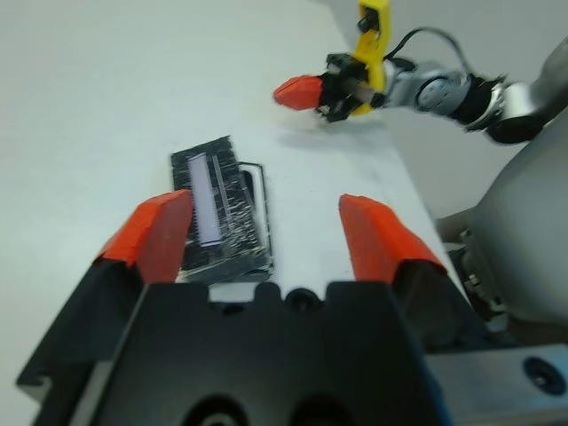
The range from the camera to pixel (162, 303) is 6 centimeters.
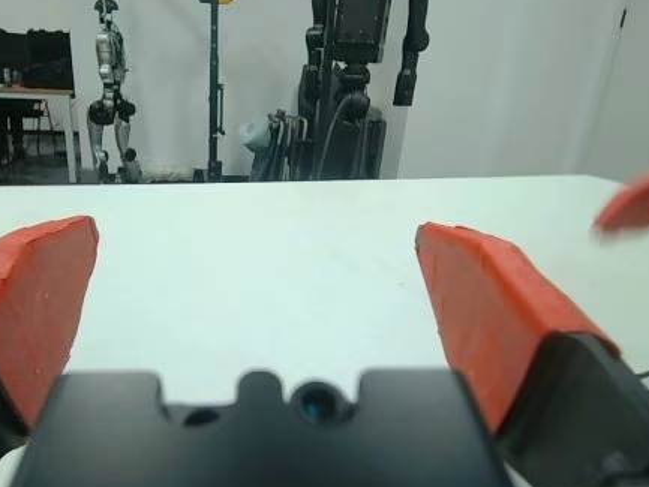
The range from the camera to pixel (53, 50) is 309 centimeters.
